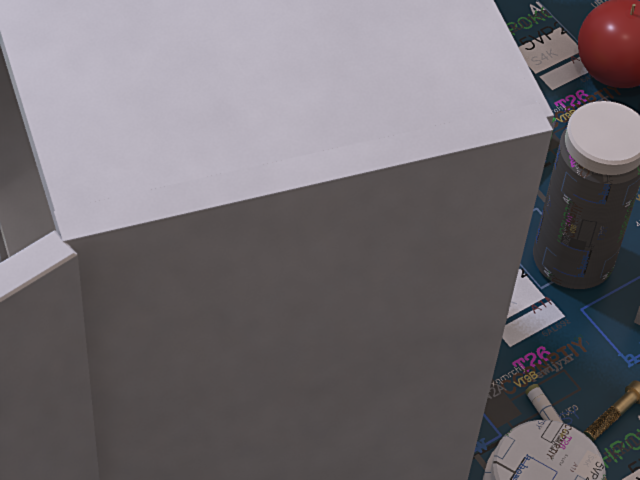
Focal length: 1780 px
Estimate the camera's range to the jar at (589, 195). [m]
1.23 m
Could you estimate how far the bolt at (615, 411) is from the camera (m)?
1.25 m
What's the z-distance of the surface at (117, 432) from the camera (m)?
0.76 m
